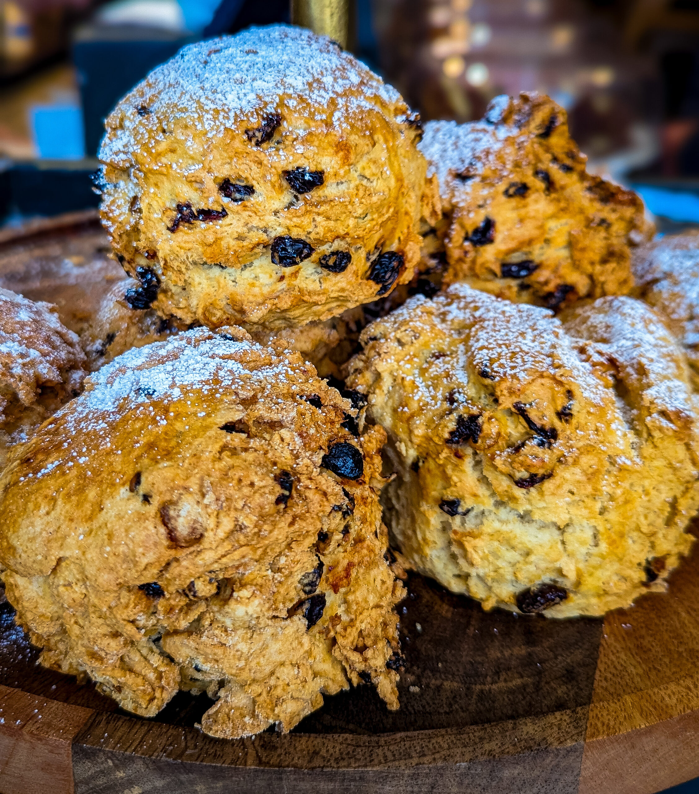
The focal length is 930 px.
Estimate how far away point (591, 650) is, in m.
0.244
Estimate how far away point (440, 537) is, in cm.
25.4
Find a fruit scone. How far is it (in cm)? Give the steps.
Pixel: (264, 183)
Opposite edges: (102, 178), (435, 187)
Size in pixels = √((435 - 102)² + (187 - 178)²) = 333 px
True size ≈ 8.7 cm
Distance from the camera = focal length · true size / size in pixels = 930 · 8.7 / 333 = 24.3 cm
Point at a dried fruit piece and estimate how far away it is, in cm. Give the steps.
Pixel: (540, 598)
Opposite edges: (517, 604), (567, 591)
Size in pixels = √((567 - 517)² + (604 - 591)²) = 52 px
True size ≈ 1.4 cm
Distance from the camera = focal length · true size / size in pixels = 930 · 1.4 / 52 = 25.0 cm
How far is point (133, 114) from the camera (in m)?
0.244
